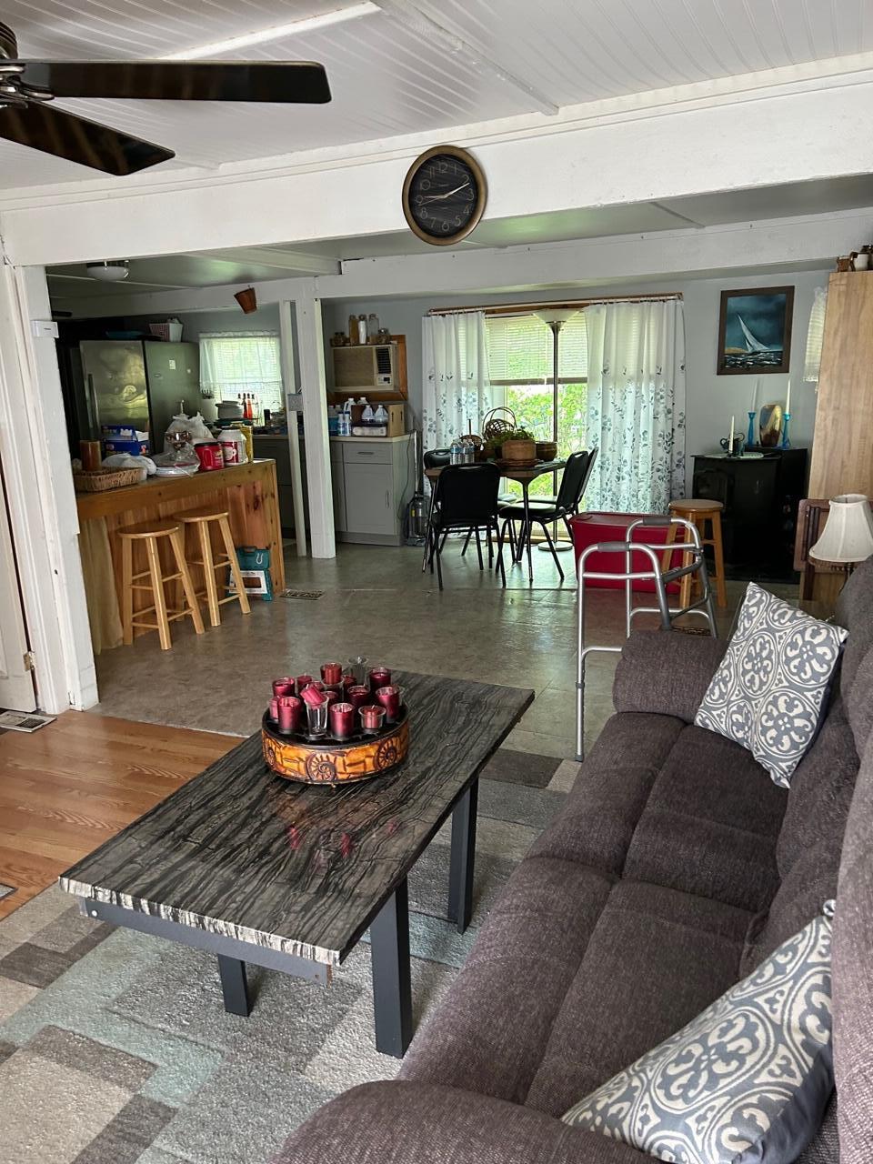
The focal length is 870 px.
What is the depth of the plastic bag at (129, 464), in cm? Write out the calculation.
Endpoints: (104, 459), (156, 471)
True span ≈ 31.3 cm
Span in pixels = sqrt((156 - 104)^2 + (471 - 459)^2) = 53 px
Distance = focal length * true span / span in pixels = 870 * 31.3 / 53 = 513.8 cm
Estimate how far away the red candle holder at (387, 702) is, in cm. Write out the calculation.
Endpoints: (383, 686), (396, 720)
True span ≈ 10.1 cm
Span in pixels = sqrt((396 - 383)^2 + (720 - 686)^2) = 36 px
Distance = focal length * true span / span in pixels = 870 * 10.1 / 36 = 244.1 cm
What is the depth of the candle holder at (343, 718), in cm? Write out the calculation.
Endpoints: (342, 701), (342, 740)
True span ≈ 9.5 cm
Span in pixels = 740 - 701 = 39 px
Distance = focal length * true span / span in pixels = 870 * 9.5 / 39 = 211.9 cm
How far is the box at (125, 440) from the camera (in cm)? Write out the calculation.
Endpoints: (101, 441), (149, 439)
True span ≈ 31.1 cm
Span in pixels = sqrt((149 - 101)^2 + (441 - 439)^2) = 48 px
Distance = focal length * true span / span in pixels = 870 * 31.1 / 48 = 563.7 cm
